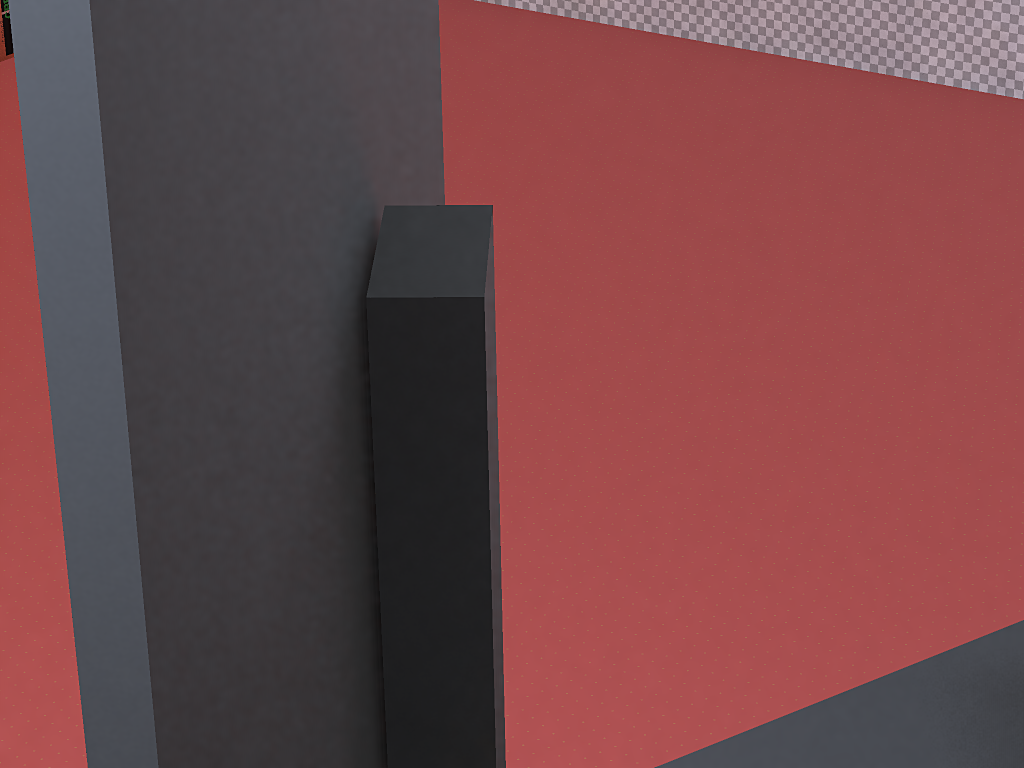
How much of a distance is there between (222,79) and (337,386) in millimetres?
158

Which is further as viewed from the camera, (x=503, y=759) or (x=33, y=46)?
(x=503, y=759)

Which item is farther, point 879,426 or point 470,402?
point 879,426

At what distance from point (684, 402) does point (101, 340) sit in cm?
258.6

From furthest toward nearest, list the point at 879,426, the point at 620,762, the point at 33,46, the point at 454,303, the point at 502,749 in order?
1. the point at 879,426
2. the point at 620,762
3. the point at 502,749
4. the point at 454,303
5. the point at 33,46

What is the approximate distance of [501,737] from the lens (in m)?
0.626

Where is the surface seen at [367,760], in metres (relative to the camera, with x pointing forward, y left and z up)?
(0.555, 0.031, -0.082)

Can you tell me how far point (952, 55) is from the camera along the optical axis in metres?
3.818

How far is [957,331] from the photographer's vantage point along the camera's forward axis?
3.006 meters

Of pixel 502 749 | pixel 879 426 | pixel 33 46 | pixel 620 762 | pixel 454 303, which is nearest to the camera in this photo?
pixel 33 46

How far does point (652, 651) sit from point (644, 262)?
0.954 meters

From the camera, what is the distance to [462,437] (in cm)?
55.6

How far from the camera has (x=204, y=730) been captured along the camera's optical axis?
1.060ft

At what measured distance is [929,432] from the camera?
2.761 m

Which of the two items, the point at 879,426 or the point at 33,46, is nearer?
the point at 33,46

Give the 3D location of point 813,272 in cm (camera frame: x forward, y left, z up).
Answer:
(318.0, -37.4, 13.8)

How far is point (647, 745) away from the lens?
7.252 ft

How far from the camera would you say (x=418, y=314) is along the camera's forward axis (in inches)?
21.41

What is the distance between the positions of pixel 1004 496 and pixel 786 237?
748 mm

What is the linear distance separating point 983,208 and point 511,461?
3.129ft

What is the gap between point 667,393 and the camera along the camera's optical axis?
112.76 inches

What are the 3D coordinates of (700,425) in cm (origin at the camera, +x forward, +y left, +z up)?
(278.8, -20.5, -4.5)

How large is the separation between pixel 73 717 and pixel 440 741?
1.735 metres
